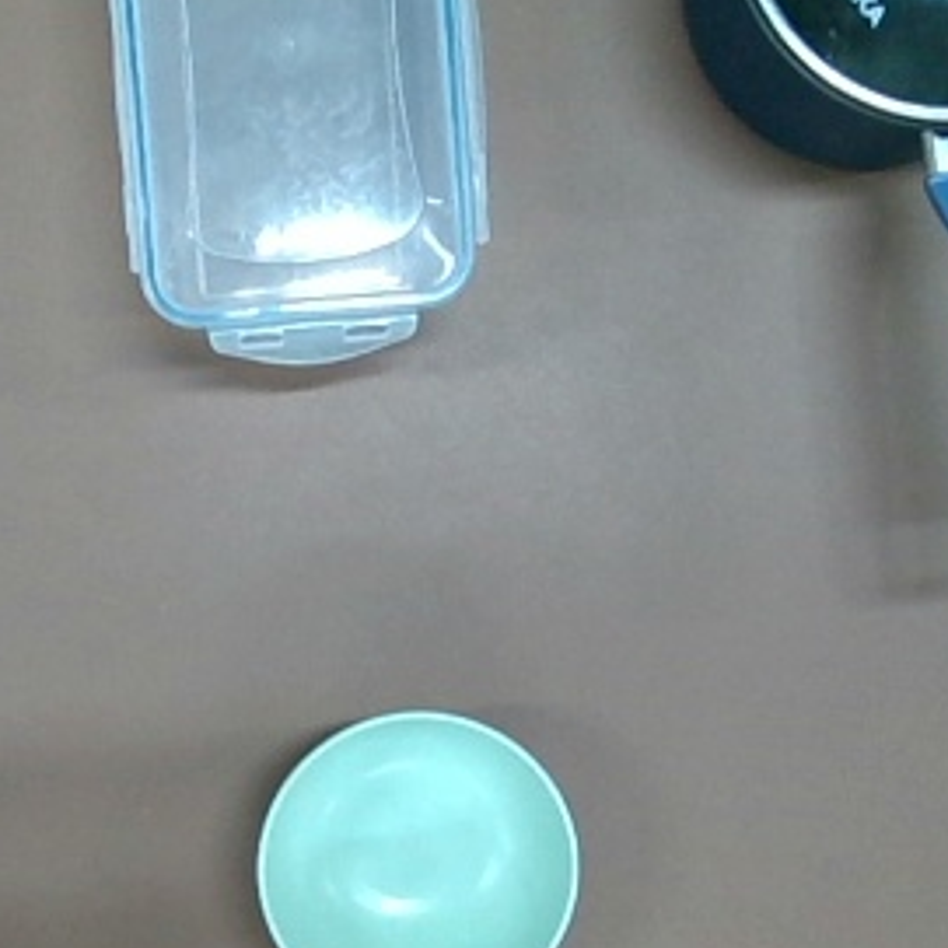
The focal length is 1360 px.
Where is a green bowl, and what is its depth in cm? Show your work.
Pixel: (421, 851)
Opposite edges: (260, 867), (575, 867)
Apparent size = 575 − 260 = 315 px
Physical size ≈ 13.6 cm
Depth = focal length × physical size ÷ apparent size = 1360 × 13.6 ÷ 315 = 58.7 cm
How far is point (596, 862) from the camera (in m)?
0.618
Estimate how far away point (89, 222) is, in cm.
59.3
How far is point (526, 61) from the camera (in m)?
0.583
